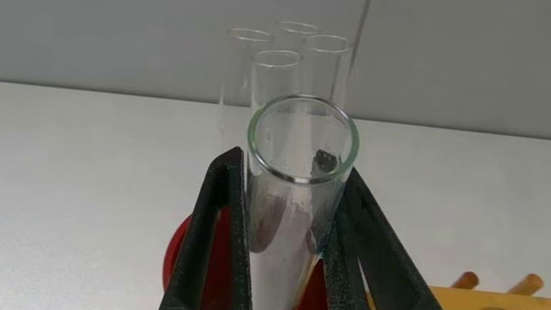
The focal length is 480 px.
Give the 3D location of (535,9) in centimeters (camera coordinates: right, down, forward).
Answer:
(16.1, -9.0, 31.6)

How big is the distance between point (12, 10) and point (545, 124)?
0.41 meters

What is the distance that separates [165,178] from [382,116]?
17.9cm

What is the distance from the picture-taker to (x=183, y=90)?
0.39 metres

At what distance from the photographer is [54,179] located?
33.2cm

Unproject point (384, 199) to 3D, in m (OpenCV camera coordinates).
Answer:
(0.077, 0.032, 0.348)

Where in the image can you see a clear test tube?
(284, 265)

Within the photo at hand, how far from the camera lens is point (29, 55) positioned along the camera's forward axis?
1.213ft

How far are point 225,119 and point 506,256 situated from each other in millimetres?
222

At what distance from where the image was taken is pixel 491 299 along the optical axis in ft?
0.68

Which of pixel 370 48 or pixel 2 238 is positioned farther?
pixel 370 48

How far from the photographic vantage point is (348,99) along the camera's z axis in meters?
0.38

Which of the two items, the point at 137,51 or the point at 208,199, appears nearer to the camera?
the point at 208,199

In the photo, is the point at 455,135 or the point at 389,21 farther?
the point at 455,135

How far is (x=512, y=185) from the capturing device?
0.37 meters

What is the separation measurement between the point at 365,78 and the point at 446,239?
0.13 m

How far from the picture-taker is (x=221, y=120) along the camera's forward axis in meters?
0.38

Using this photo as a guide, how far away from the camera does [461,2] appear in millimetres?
315
